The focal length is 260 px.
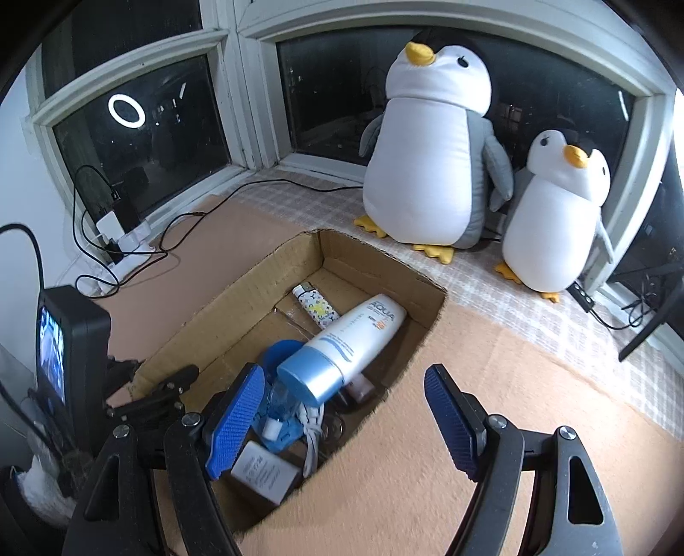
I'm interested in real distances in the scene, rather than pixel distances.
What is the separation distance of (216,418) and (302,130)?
1.999 ft

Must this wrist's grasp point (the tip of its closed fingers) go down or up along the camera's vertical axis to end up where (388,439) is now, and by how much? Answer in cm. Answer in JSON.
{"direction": "down", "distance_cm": 8.5}

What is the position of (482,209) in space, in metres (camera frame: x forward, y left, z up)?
(0.286, -0.174, 0.110)

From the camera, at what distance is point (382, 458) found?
19.0 centimetres

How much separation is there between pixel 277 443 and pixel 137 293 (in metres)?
0.34

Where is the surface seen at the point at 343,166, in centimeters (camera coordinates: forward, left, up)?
(49.4, 0.1, 26.7)

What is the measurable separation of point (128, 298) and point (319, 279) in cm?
32.7

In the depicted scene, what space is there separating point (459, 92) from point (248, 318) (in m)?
0.34

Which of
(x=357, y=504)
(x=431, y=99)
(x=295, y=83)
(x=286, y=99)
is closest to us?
(x=357, y=504)

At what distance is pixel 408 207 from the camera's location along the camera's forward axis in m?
0.30

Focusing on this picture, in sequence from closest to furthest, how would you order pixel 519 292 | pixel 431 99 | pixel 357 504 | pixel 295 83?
1. pixel 357 504
2. pixel 431 99
3. pixel 519 292
4. pixel 295 83

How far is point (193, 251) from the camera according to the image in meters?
0.38

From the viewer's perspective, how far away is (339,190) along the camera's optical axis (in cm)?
46.8

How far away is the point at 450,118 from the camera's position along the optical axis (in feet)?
0.71

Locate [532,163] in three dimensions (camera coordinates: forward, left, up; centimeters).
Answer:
(21.3, -21.4, 15.2)

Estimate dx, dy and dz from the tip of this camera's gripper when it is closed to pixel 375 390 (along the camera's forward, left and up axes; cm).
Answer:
(9.5, -2.8, -4.7)

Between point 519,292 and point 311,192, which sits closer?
point 519,292

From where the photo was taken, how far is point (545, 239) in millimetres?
229

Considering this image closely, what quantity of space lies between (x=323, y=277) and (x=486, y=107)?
0.29 metres

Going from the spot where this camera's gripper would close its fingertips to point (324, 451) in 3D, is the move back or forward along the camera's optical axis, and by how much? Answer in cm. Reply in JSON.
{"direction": "forward", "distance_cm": 6.3}

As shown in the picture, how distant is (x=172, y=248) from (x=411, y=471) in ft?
1.56

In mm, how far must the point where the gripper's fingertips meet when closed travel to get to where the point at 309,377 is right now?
57

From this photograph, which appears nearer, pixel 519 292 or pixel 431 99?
pixel 431 99

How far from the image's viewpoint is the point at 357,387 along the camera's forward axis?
8.31 inches

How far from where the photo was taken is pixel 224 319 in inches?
9.62

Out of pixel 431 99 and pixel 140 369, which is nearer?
pixel 140 369

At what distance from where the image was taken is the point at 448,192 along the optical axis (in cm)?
26.9
